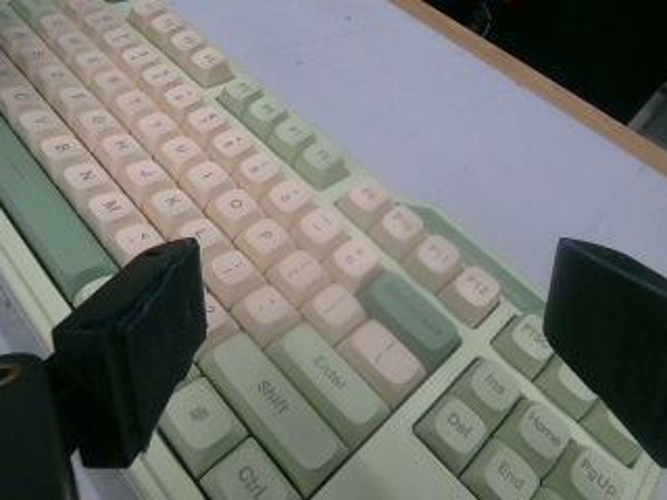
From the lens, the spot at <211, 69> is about 0.22 meters away.
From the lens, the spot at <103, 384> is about 0.06 meters away.
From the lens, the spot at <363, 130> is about 0.29 meters away.
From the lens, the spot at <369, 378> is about 0.15 meters away.
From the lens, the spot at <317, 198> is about 0.19 meters away.
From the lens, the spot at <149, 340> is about 0.07 meters away.
